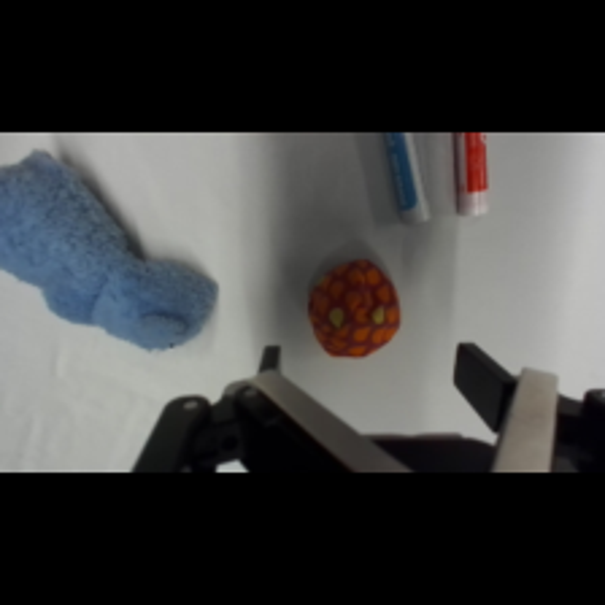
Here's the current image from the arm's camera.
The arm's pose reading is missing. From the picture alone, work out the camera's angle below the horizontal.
74°.
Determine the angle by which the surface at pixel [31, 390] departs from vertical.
90°.
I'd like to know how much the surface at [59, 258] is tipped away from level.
26°.
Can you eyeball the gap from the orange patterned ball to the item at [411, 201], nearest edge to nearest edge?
40 mm.
